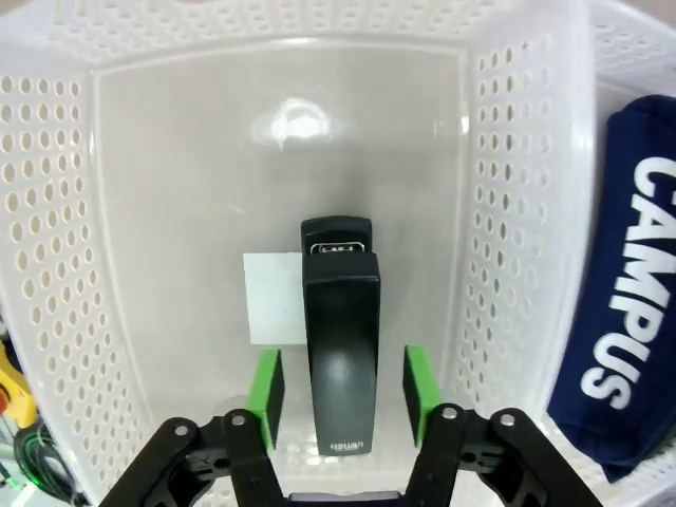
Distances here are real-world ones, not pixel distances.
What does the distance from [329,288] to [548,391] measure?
96 mm

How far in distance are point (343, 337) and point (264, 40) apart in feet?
0.430

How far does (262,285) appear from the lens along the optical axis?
0.616 feet

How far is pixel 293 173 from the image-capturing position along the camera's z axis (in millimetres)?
172

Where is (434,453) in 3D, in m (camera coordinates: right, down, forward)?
(0.024, 0.048, 0.086)

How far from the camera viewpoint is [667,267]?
14.7 cm

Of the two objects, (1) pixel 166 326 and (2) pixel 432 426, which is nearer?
(2) pixel 432 426

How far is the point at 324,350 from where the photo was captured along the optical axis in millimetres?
143

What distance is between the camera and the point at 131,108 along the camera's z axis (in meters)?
0.157

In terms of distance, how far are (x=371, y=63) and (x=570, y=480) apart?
6.70 inches

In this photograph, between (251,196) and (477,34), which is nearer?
(477,34)

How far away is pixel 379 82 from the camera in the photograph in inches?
6.28

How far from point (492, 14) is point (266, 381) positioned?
0.515 feet

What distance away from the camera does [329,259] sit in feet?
0.459

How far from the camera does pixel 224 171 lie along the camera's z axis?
0.557 feet

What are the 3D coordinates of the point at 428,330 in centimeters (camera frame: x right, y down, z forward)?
(4.8, 3.7, 19.9)

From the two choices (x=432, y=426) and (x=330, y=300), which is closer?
(x=432, y=426)

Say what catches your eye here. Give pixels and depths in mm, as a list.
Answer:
- small white label [273,297]: 190 mm
- black stapler [340,338]: 141 mm
